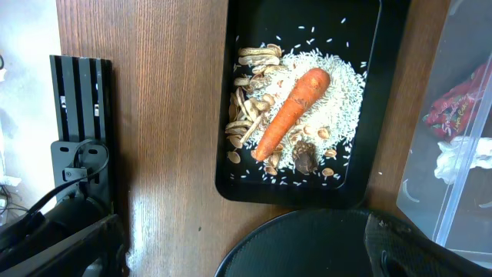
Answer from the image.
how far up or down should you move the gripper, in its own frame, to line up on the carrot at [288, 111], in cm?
Go 3 centimetres down.
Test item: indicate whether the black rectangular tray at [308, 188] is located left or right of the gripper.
Right, as far as I can tell.
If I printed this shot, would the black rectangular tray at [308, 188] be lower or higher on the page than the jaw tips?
The black rectangular tray at [308, 188] is higher in the shot.
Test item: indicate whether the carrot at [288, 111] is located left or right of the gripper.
Right, as far as I can tell.
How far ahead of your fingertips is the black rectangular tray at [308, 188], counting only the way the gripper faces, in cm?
21 centimetres more.
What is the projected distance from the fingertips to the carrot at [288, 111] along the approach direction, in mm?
About 208 millimetres, forward only.
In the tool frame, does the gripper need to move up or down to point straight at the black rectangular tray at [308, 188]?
It's down.
